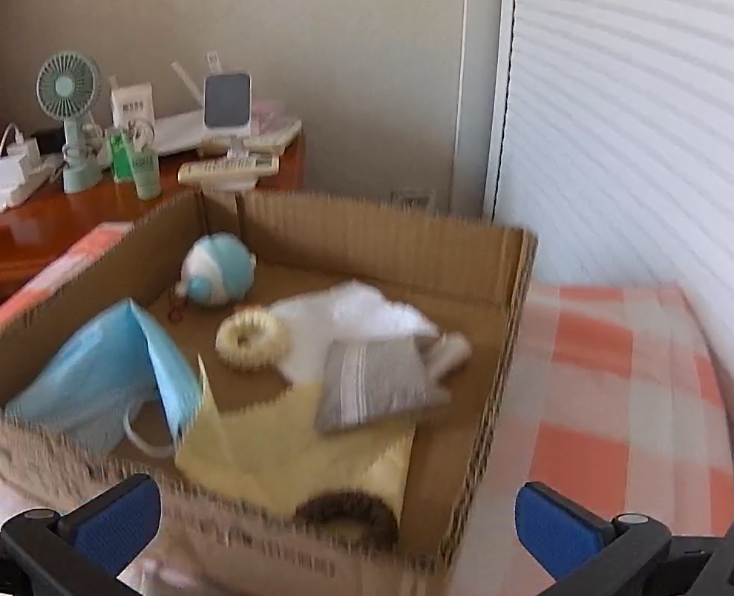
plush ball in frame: Yes.
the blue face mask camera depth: 26 cm.
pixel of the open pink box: Not in view.
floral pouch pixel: No floral pouch in this image.
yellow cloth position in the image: <300, 453>
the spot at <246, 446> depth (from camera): 25 cm.
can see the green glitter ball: No.
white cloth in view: Yes.
